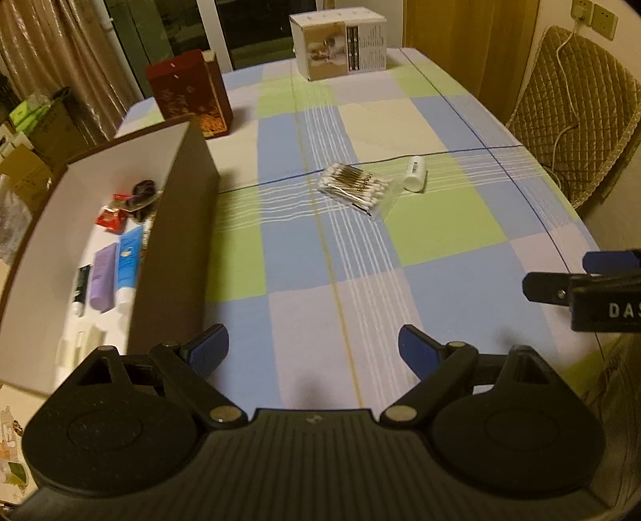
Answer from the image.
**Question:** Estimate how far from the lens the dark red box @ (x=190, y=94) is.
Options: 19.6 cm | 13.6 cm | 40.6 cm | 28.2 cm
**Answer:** 40.6 cm

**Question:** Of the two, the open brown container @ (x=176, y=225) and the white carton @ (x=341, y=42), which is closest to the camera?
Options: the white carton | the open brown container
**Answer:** the open brown container

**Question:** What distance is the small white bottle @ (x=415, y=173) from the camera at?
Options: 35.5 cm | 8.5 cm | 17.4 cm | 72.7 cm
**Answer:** 35.5 cm

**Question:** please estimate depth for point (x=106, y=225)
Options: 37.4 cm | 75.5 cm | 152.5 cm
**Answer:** 37.4 cm

